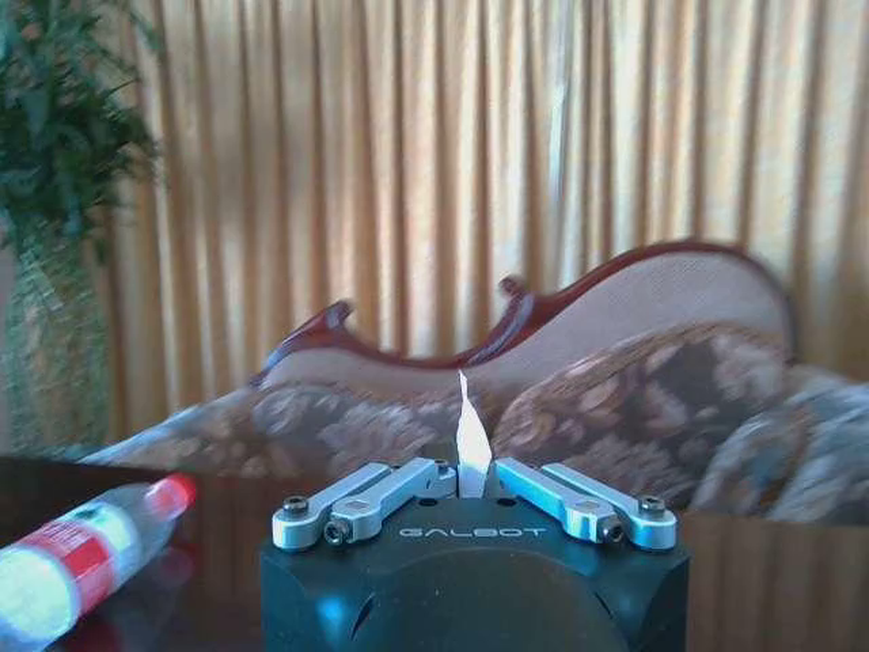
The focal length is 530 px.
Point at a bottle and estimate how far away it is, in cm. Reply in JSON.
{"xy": [82, 557], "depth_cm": 32.8}
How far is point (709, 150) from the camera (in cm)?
200.8
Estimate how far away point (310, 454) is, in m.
1.486
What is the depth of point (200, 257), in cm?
243.2
